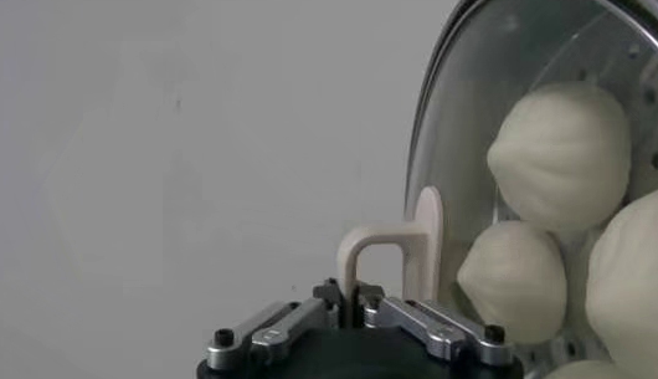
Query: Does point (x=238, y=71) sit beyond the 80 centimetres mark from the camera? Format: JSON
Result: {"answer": false}
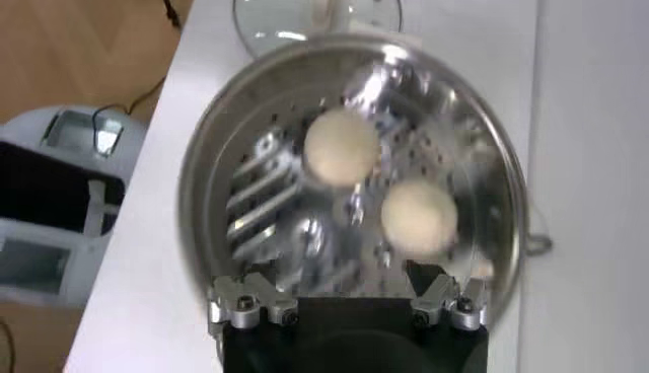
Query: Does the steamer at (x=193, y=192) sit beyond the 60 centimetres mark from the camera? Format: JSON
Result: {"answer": false}
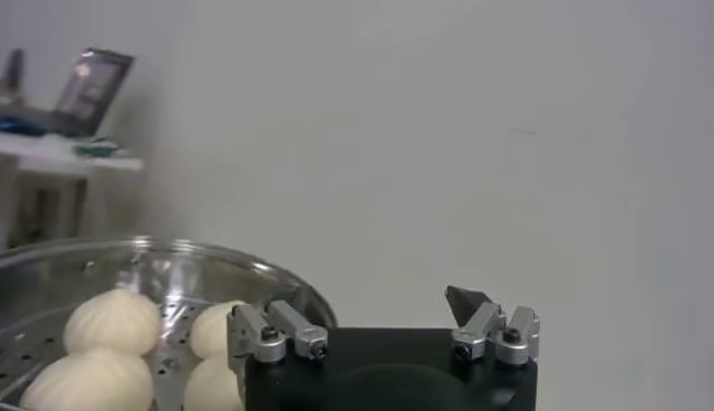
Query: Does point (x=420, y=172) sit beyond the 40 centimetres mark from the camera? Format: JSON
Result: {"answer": true}
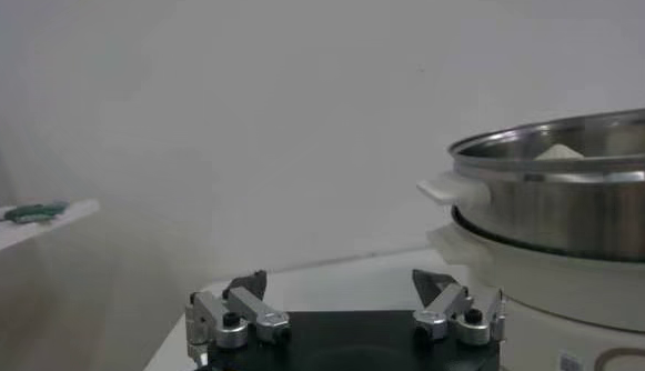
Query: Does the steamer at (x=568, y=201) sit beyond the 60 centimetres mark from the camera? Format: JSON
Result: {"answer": false}
